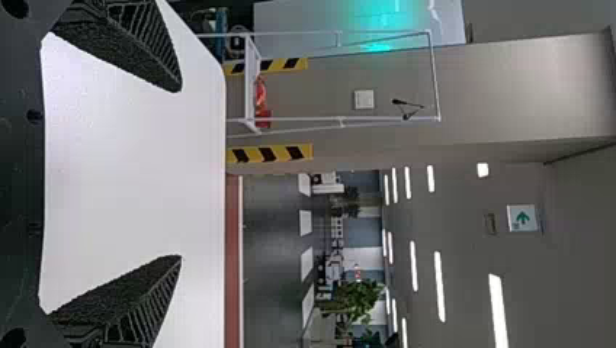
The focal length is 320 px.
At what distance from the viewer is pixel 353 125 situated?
197.7 centimetres

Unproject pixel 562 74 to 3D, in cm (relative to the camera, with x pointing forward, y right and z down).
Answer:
(194.1, 158.8, -61.3)

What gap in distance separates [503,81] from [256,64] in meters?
1.584

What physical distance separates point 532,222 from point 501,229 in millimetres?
804

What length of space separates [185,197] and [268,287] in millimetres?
3879

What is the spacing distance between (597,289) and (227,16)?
10.861ft

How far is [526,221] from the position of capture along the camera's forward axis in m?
2.709

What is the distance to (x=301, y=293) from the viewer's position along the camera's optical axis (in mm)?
6338

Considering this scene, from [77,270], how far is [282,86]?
2059 millimetres

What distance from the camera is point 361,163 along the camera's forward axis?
2.474m

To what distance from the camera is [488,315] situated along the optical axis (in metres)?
3.901

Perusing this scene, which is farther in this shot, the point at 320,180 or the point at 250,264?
the point at 320,180

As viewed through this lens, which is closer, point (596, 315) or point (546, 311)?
point (596, 315)

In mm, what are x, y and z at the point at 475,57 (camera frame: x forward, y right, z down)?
(2038, 1094, -756)

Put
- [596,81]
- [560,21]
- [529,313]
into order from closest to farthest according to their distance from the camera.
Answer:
[596,81], [560,21], [529,313]

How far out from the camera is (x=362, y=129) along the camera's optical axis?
81.54 inches

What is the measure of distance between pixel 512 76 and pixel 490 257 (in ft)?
8.551

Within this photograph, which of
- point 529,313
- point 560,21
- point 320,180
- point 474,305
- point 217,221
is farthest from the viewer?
point 320,180

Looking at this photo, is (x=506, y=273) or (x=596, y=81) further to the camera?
(x=506, y=273)

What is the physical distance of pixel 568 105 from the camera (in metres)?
1.908

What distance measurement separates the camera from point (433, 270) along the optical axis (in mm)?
6440

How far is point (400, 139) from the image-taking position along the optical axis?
2026 millimetres

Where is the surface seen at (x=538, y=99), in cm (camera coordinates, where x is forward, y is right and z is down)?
(193.9, 143.2, -45.8)
